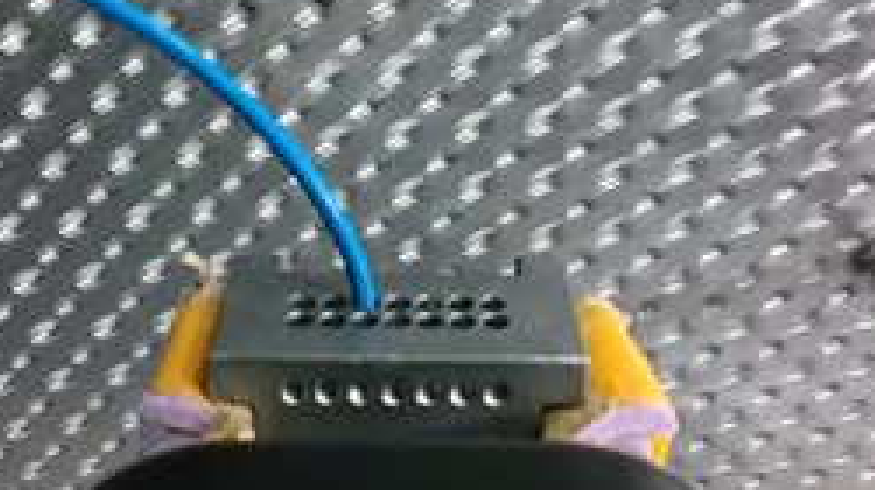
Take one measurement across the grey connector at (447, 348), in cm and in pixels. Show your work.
Real size ≈ 4.1 cm
Edges: (208, 348), (582, 348)
Size in the image = 582 - 208 = 374 px
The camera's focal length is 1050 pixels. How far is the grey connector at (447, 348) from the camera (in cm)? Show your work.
Distance from the camera = focal length · real size / size in the image = 1050 · 4.1 / 374 = 11.5 cm
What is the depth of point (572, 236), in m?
0.317
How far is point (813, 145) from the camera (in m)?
0.300
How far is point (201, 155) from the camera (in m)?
0.306
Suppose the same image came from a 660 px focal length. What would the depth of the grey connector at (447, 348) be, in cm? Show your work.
Distance from the camera = focal length · real size / size in the image = 660 · 4.1 / 374 = 7.2 cm
